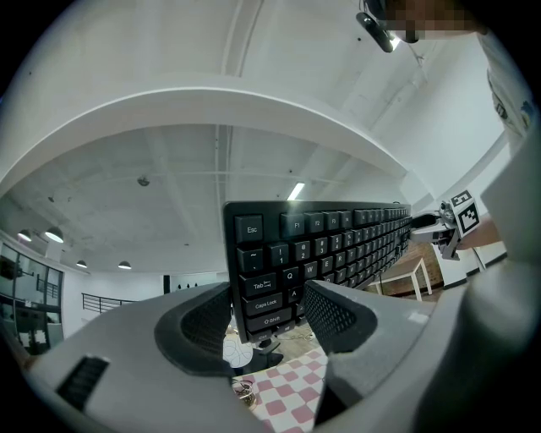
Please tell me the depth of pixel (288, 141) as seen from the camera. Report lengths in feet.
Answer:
Looks like 7.3 feet.
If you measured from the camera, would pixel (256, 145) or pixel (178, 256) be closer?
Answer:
Going with pixel (256, 145).
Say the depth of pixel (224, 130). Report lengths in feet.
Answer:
About 5.9 feet.
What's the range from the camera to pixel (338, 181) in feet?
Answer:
Estimated at 11.0 feet.
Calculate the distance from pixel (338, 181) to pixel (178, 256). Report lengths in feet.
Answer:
They're about 24.1 feet apart.
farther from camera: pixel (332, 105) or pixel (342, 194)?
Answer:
The farther one is pixel (342, 194).
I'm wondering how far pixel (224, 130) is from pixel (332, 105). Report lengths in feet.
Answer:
The distance is about 6.0 feet.
